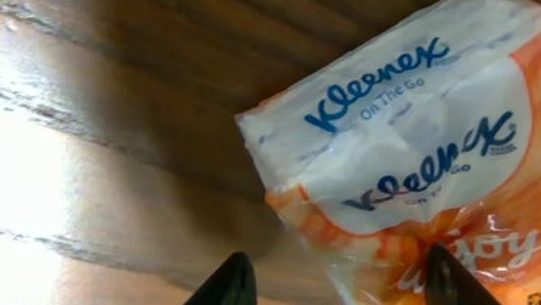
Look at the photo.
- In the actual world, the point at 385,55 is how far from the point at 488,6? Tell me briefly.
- 1.9 cm or so.
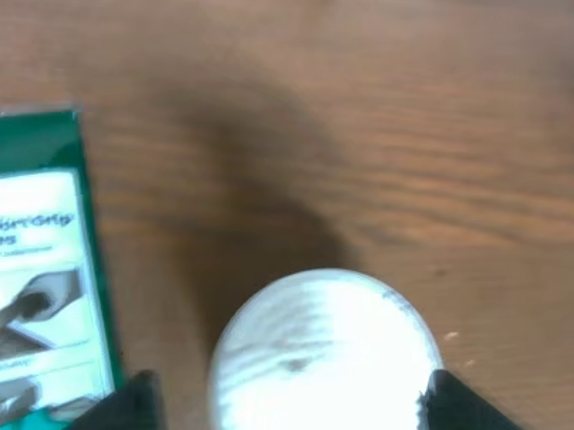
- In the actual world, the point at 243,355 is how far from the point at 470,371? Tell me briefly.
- 15.5 cm or so.
